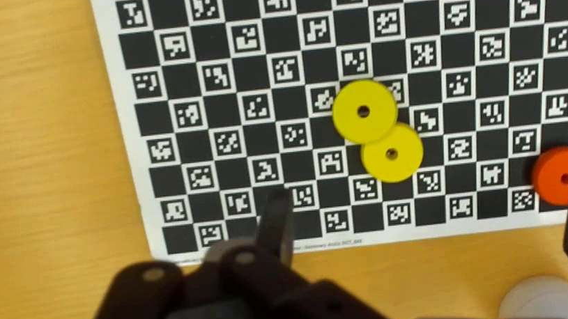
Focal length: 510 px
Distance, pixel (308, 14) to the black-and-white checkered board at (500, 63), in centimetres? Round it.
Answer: about 12 centimetres
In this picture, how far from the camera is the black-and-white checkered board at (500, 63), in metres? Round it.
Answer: about 0.29 metres
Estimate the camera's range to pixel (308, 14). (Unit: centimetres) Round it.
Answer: about 28 centimetres
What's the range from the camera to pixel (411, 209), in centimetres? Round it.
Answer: about 32 centimetres
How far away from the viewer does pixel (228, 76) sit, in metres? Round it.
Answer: about 0.30 metres
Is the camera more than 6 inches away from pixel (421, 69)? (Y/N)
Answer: Y
